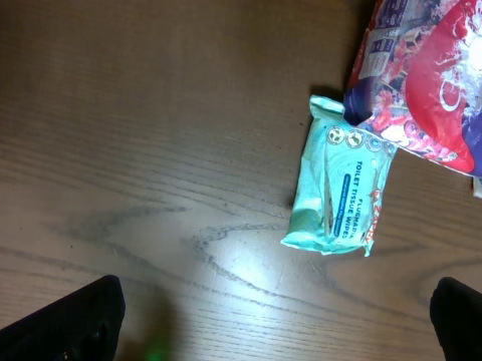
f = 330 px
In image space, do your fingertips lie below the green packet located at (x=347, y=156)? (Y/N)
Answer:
Y.
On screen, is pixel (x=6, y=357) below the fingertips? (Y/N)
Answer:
Y.
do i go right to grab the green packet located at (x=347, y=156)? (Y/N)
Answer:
Y
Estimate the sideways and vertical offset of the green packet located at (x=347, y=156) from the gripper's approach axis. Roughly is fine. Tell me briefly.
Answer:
Shift 5cm to the right and 2cm down.
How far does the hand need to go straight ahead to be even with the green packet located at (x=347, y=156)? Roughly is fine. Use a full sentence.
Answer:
The gripper's remaining advance to be level with the green packet located at (x=347, y=156) is 16cm.
